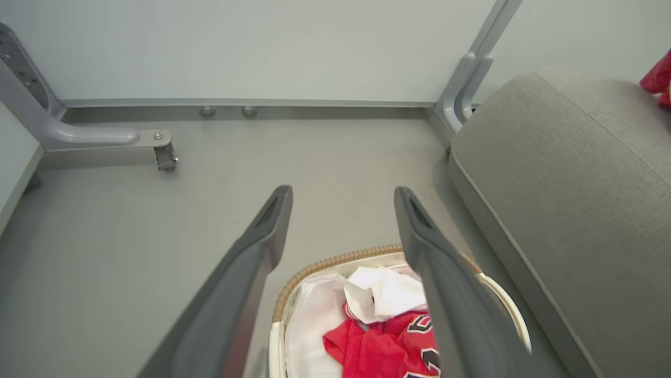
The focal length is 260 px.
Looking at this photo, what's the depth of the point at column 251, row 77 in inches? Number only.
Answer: 22.8
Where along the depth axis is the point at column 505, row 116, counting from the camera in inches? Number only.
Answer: 17.8
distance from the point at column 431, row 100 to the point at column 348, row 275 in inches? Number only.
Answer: 24.7
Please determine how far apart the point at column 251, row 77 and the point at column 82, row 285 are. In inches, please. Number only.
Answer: 18.8
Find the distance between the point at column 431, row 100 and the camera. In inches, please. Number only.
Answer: 30.4
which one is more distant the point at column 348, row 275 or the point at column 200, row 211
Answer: point at column 200, row 211
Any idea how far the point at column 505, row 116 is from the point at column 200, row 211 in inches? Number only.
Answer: 22.2
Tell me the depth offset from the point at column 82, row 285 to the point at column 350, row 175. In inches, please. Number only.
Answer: 10.7
